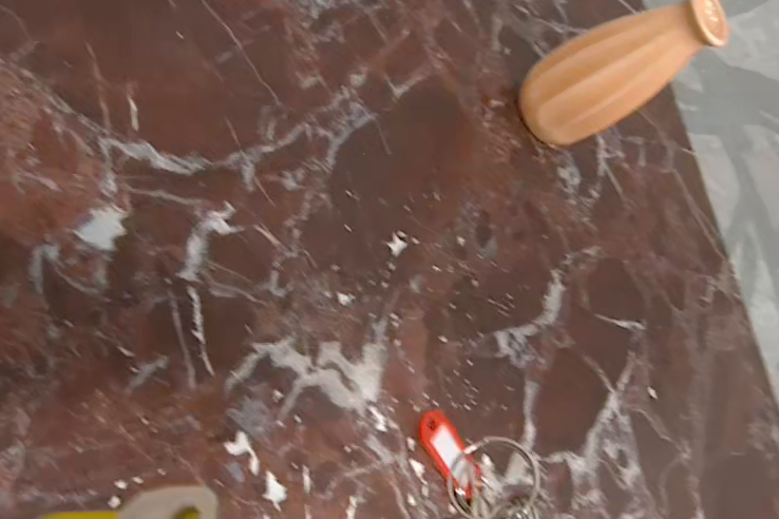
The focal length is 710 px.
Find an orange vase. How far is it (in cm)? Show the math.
Position in the image: (595, 80)
Opposite edges: (600, 25), (646, 102)
Size in the image = sqrt((646 - 600)^2 + (102 - 25)^2) = 90 px
Actual size ≈ 5.3 cm
Distance = focal length * actual size / size in the image = 710 * 5.3 / 90 = 41.8 cm
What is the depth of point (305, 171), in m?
0.359
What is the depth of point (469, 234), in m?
0.427
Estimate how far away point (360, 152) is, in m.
0.386
